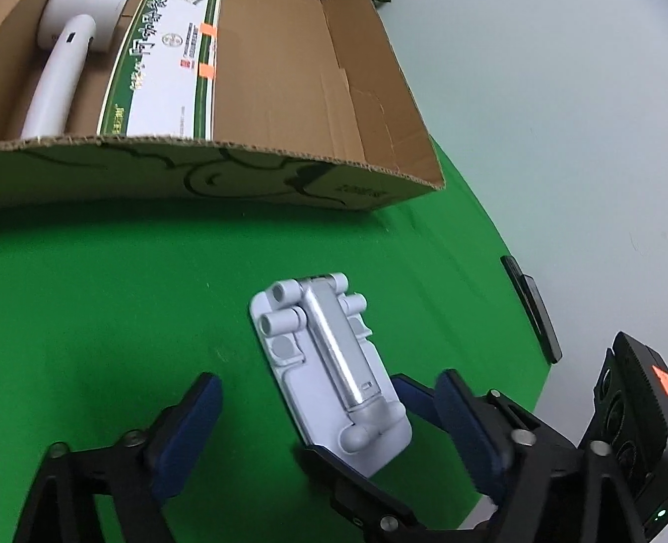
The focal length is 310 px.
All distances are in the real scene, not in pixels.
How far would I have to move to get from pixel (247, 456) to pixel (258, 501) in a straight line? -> 2.3 centimeters
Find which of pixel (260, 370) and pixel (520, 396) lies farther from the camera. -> pixel (520, 396)
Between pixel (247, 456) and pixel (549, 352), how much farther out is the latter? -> 33.3 centimeters
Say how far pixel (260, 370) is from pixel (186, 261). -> 6.7 centimeters
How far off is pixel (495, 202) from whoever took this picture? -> 60.9 centimeters
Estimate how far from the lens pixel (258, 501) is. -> 10.9 centimeters
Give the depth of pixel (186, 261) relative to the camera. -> 14.6 centimeters
